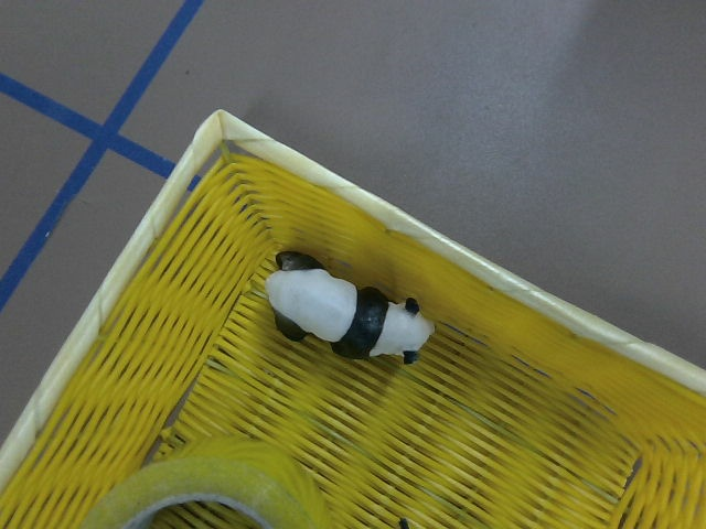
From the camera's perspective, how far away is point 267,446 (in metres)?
0.250

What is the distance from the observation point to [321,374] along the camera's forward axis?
261mm

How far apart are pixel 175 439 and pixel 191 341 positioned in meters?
0.052

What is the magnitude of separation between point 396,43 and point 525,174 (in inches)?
4.24

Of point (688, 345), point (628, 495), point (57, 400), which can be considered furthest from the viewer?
point (688, 345)

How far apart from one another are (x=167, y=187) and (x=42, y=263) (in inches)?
4.46

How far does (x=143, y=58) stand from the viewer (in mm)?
297

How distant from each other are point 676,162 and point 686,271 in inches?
2.48

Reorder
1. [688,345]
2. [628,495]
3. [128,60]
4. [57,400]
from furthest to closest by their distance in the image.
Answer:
[128,60] → [688,345] → [628,495] → [57,400]

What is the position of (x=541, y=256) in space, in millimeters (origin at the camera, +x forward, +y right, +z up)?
(281, 104, 4)

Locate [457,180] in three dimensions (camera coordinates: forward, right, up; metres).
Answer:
(0.287, 0.059, 0.047)

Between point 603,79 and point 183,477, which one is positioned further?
point 603,79

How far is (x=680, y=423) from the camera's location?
0.713 ft

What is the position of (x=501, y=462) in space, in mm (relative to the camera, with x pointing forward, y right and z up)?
(254, 74, -100)

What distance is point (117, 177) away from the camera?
28.6 centimetres

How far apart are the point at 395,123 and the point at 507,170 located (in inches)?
2.72

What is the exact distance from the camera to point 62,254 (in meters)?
0.278

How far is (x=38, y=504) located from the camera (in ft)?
0.697

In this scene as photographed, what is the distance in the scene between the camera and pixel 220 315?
10.39 inches

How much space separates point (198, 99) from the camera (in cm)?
29.3

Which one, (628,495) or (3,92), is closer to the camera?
(628,495)

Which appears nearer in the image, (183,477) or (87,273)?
(183,477)

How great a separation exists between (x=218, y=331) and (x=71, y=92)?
0.166 m
